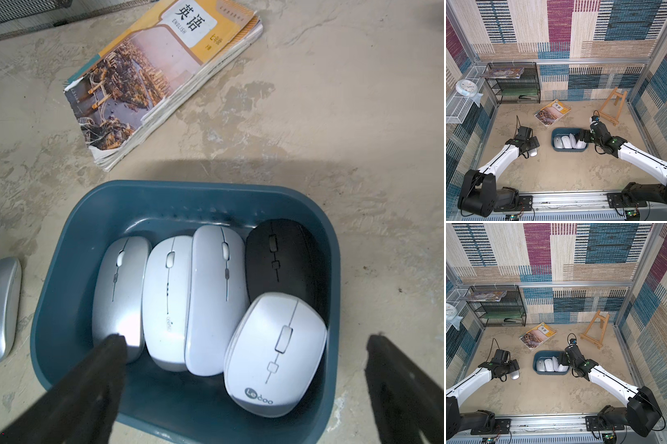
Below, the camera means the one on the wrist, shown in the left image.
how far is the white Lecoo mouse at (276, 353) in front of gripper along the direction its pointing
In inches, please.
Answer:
2.2 in
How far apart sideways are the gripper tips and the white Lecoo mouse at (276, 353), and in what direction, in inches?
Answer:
0.7 in right
